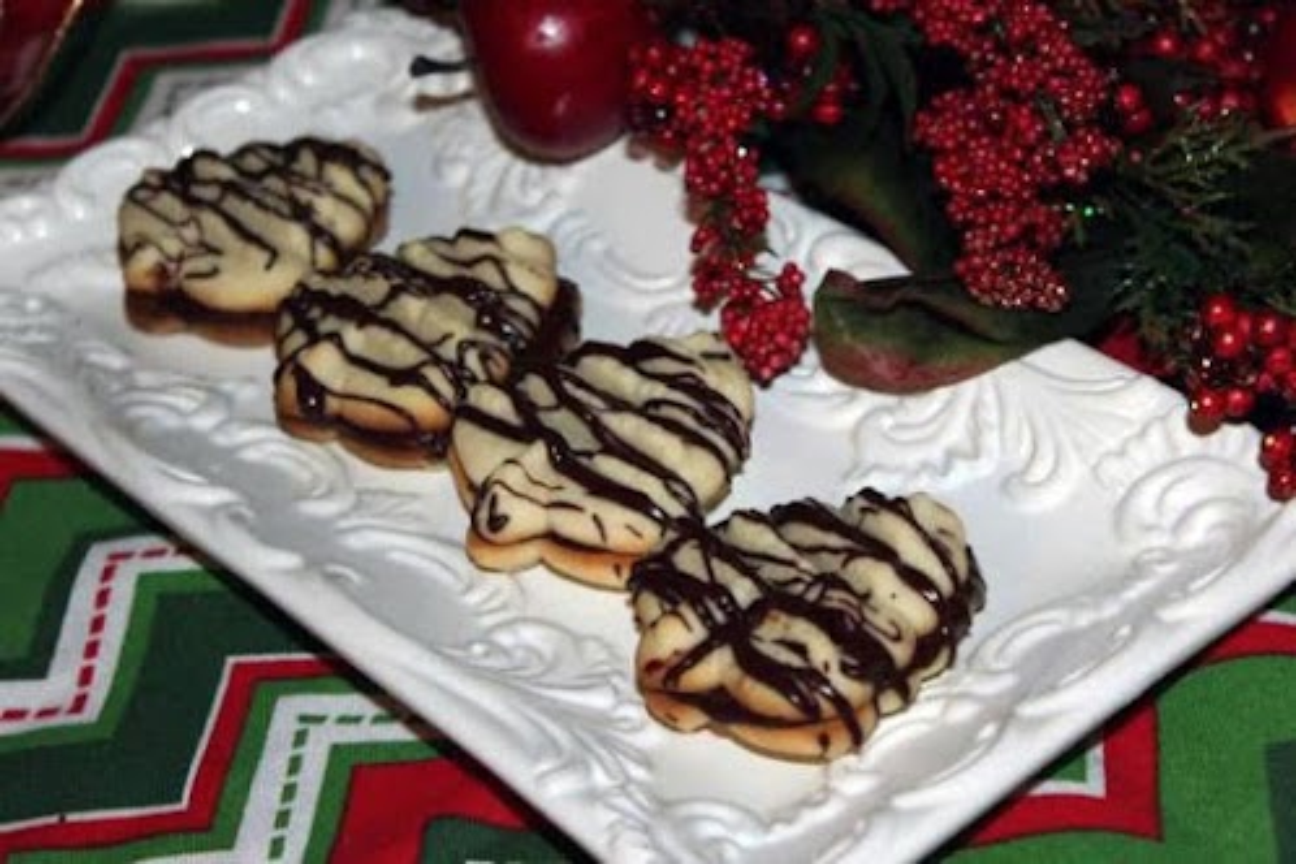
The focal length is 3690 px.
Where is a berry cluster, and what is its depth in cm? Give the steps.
Position in the image: (724, 188)
Edges: (683, 45), (776, 376)
Size in the image = sqrt((776 - 683)^2 + (376 - 45)^2) = 344 px
True size ≈ 6.1 cm
Distance = focal length * true size / size in the image = 3690 * 6.1 / 344 = 65.4 cm
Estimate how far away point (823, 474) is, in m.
0.66
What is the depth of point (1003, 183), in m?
0.63
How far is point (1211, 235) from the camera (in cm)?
63.7
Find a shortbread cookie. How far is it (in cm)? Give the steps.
Position in the image: (802, 620)
Edges: (636, 670), (977, 571)
Size in the image = sqrt((977 - 636)^2 + (670 - 571)^2) = 355 px
True size ≈ 5.8 cm
Distance = focal length * true size / size in the image = 3690 * 5.8 / 355 = 60.3 cm
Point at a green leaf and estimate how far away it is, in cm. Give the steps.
Position in the image: (943, 326)
Edges: (815, 342), (1109, 305)
Size in the image = sqrt((1109 - 815)^2 + (342 - 305)^2) = 296 px
True size ≈ 5.2 cm
Distance = focal length * true size / size in the image = 3690 * 5.2 / 296 = 64.8 cm
